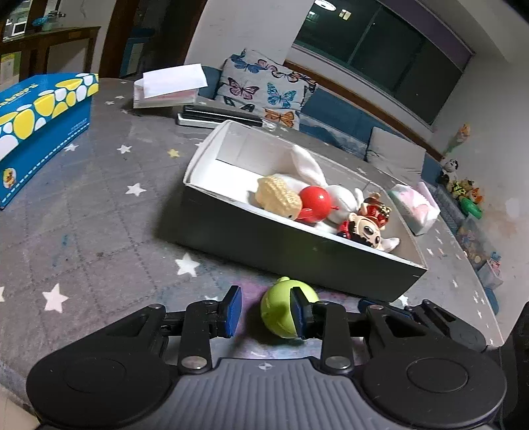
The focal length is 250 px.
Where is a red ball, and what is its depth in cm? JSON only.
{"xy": [316, 203], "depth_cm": 30.8}
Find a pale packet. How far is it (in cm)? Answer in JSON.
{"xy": [415, 206], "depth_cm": 47.2}
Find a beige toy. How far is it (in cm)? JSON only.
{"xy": [279, 198], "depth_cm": 27.8}
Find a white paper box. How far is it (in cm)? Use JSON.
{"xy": [169, 85], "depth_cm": 36.8}
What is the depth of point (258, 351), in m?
0.189
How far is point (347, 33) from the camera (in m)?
1.881
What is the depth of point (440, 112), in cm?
231.7
